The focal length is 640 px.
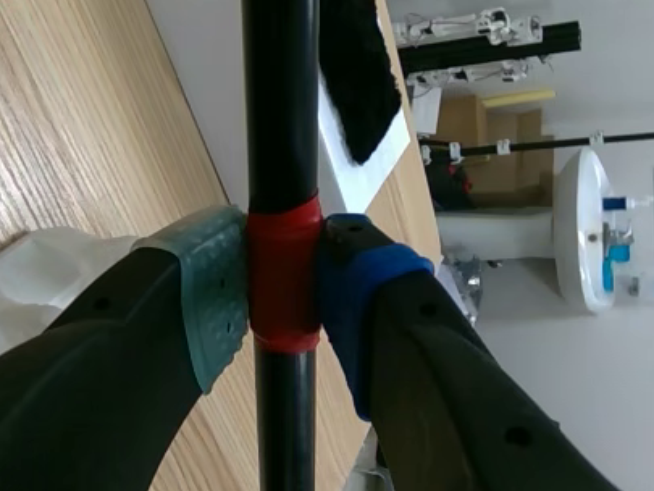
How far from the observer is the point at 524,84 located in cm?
219.9

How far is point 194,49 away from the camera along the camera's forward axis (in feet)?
1.049

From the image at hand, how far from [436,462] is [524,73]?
2.013m

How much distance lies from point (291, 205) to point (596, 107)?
2435mm

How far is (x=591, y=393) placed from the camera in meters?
2.262

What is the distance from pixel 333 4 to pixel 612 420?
2.273 meters

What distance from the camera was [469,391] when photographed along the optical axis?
0.221 feet

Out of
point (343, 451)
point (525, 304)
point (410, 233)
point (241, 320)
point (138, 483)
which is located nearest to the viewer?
point (138, 483)

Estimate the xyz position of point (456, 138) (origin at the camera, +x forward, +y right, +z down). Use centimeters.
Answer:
(224.2, 46.3, -38.5)

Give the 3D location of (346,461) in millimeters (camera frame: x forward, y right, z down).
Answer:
(516, 16, 173)

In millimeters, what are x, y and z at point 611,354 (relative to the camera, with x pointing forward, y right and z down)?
(2250, 1019, 391)

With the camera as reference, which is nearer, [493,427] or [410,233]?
[493,427]

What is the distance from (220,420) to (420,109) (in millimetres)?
1823

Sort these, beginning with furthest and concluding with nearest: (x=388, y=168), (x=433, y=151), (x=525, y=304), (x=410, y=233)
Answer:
(x=525, y=304) > (x=433, y=151) > (x=410, y=233) > (x=388, y=168)

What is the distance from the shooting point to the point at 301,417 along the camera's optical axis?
11.5 cm

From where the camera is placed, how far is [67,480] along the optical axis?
6.8cm

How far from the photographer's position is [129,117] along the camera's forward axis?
310 millimetres

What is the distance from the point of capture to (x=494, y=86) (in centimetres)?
219.7

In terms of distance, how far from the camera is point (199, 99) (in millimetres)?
338

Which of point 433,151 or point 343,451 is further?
point 433,151

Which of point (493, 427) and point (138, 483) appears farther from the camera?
point (138, 483)

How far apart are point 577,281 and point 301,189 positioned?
2167mm

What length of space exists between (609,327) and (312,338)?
2403 mm
